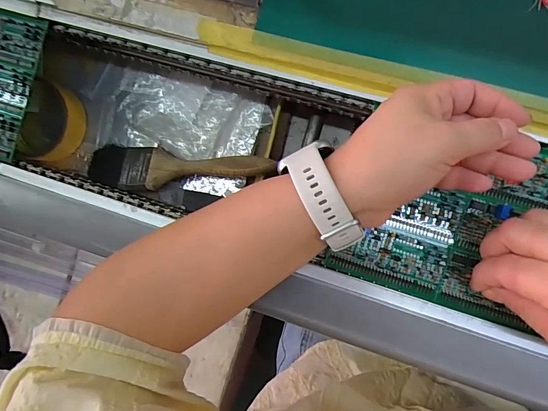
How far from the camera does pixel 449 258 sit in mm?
263

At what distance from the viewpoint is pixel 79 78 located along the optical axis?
1.311ft

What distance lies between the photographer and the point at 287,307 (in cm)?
25.8

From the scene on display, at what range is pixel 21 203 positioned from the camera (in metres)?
0.29

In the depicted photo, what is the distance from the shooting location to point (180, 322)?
0.23 m

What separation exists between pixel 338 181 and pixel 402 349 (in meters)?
0.14

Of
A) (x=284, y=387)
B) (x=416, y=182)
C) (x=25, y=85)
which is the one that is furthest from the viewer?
(x=284, y=387)

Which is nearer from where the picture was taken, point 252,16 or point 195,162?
point 252,16

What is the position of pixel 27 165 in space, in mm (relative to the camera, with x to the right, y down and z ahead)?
(-218, -35, 310)

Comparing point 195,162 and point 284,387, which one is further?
point 284,387

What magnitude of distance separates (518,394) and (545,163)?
161mm

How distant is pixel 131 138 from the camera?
38.9 cm

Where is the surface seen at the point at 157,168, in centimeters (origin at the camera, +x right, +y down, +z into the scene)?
(-11.6, -3.6, 35.1)

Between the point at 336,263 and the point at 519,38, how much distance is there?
0.673 ft

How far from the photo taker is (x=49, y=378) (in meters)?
0.20

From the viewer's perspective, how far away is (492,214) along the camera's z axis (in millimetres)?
258

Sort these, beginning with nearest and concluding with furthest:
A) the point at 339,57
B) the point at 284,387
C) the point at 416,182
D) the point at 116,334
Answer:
the point at 416,182
the point at 116,334
the point at 339,57
the point at 284,387

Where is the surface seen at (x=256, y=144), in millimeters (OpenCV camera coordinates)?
(-18, -64, 372)

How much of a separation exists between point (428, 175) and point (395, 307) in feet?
0.37

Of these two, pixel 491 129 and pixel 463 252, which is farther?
pixel 463 252

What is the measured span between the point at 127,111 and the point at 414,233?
31.2 centimetres

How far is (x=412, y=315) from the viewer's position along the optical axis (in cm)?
25.5

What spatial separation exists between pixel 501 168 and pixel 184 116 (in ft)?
0.93
